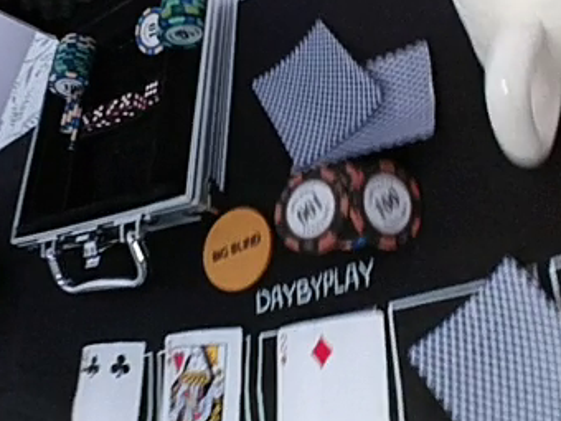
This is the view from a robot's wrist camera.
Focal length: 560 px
range to the spot at pixel (28, 344) (centimeters): 41.5
range to the spot at pixel (523, 240) (centimeters): 23.3
range to the spot at pixel (462, 47) (centimeters): 27.9
range to the spot at pixel (249, 416) (centimeters): 28.2
range to the spot at pixel (398, 271) (centimeters): 26.3
